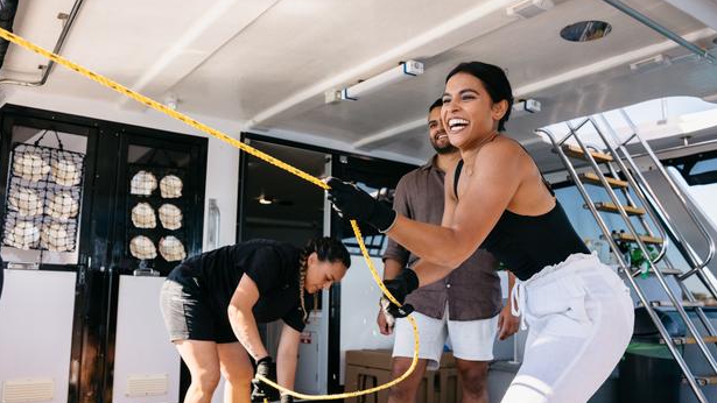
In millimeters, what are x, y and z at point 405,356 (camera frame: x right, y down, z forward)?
(213, 712, 2880)

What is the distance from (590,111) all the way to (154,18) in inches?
131

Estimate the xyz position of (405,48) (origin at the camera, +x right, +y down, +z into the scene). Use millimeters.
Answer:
(282, -926, 3807)

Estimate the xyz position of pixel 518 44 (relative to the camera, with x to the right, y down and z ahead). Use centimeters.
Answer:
(96, -94, 378)

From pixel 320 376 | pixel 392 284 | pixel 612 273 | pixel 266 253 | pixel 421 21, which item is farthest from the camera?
pixel 320 376

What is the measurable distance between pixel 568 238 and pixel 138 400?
3868 mm

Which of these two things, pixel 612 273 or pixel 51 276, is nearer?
pixel 612 273

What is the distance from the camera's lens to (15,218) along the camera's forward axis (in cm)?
434

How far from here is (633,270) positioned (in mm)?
3955

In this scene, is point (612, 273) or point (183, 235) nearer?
point (612, 273)

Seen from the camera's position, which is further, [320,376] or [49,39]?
[320,376]

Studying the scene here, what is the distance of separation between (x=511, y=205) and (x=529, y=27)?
7.31 ft

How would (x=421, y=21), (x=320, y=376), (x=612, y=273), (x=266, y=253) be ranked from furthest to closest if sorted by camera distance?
(x=320, y=376) > (x=421, y=21) > (x=266, y=253) > (x=612, y=273)

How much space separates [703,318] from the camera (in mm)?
3905

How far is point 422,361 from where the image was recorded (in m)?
2.87

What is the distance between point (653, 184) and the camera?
6.00m

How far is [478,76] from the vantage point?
5.84ft

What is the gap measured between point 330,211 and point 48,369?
2.55 metres

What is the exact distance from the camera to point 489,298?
9.84ft

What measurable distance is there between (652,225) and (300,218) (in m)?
5.89

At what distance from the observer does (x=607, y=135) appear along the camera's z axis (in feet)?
19.0

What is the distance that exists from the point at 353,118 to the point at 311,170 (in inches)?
61.1

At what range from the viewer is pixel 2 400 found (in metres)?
4.12
